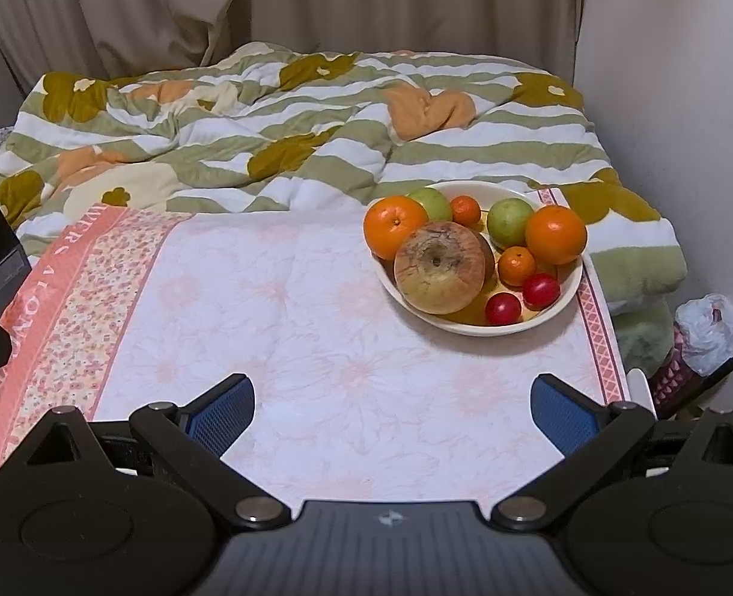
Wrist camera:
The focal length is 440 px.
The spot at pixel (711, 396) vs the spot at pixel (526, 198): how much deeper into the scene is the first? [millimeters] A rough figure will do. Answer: 257mm.
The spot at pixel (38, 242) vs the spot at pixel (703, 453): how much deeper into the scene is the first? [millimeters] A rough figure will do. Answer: 755mm.
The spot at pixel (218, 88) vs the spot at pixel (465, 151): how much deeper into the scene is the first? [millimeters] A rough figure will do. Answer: 221mm.
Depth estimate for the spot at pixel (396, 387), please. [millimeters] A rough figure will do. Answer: 364mm.
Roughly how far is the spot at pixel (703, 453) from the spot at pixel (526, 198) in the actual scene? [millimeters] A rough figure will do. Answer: 430mm.
